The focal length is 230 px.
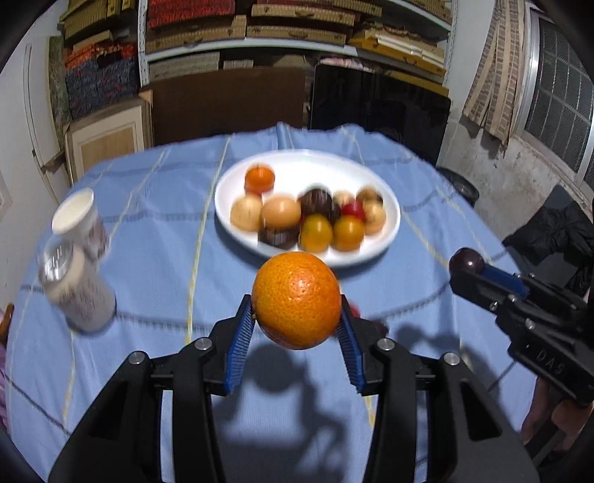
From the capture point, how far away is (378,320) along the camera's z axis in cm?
21.6

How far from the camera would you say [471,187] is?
113.7 centimetres

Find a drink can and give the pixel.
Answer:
(76, 288)

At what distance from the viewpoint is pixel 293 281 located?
0.093 metres

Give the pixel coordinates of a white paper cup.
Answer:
(78, 216)

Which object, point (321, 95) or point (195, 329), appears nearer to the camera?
point (195, 329)

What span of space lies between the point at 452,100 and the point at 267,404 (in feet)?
6.209

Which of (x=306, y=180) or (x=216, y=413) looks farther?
(x=306, y=180)

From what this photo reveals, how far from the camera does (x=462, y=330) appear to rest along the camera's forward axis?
0.671ft

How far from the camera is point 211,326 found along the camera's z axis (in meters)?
0.198

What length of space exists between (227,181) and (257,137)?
0.255 meters

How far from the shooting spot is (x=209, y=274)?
23.9 cm

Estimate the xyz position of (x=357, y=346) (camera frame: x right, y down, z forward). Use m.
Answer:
(0.024, 0.038, 0.078)

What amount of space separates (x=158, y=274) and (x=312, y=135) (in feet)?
1.546

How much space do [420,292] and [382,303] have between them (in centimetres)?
5.7

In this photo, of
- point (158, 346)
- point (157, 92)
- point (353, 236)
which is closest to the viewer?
point (158, 346)

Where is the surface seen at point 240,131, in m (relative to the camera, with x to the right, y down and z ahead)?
(-0.291, -0.615, 1.112)

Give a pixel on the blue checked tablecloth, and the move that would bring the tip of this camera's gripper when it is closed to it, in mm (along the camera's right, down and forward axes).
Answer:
(160,238), offset (-177, -43, 137)

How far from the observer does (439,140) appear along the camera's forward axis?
4.172 feet

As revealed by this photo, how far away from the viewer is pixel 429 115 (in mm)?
1124
